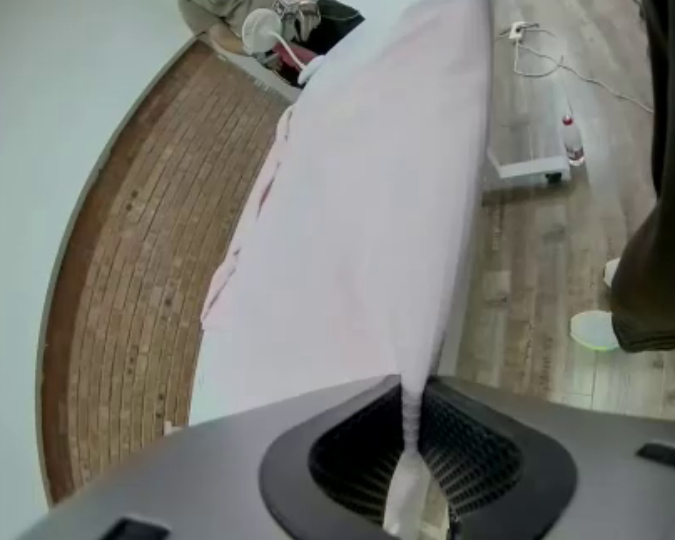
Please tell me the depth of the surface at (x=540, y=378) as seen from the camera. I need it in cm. 58.6 cm
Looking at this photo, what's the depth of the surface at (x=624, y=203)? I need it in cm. 46.3 cm
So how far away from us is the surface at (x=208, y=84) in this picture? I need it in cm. 135.9 cm
